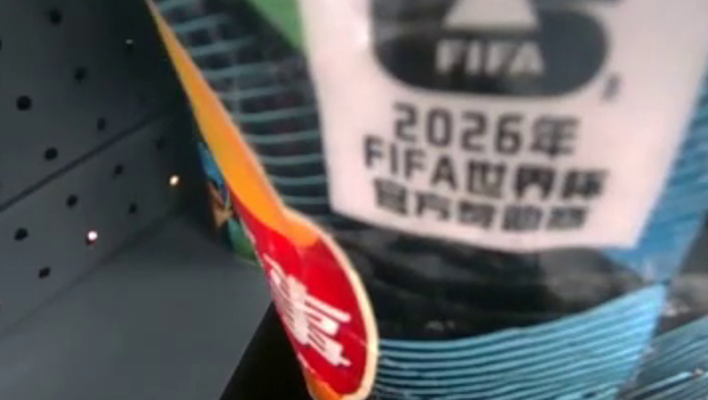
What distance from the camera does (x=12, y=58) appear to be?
25.3 centimetres

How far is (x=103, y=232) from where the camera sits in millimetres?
318

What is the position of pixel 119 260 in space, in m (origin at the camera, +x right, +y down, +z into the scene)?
(-0.115, 0.030, 0.329)

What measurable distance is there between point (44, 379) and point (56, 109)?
12.3cm

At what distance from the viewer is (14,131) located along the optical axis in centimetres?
26.5

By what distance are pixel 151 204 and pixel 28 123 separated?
0.257 ft

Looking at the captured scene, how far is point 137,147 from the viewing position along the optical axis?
0.31 meters

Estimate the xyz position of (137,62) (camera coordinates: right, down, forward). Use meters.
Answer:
(-0.093, -0.059, 0.297)

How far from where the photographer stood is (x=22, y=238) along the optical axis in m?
0.29

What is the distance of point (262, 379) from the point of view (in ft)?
0.29

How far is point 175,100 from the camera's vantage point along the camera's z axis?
12.59 inches

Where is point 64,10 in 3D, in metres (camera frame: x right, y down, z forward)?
(-0.109, -0.071, 0.261)

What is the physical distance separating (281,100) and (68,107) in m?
0.26

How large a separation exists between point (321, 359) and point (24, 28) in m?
0.24

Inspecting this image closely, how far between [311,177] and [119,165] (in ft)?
0.93

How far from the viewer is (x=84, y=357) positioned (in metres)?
0.31

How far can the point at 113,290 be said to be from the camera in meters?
0.32
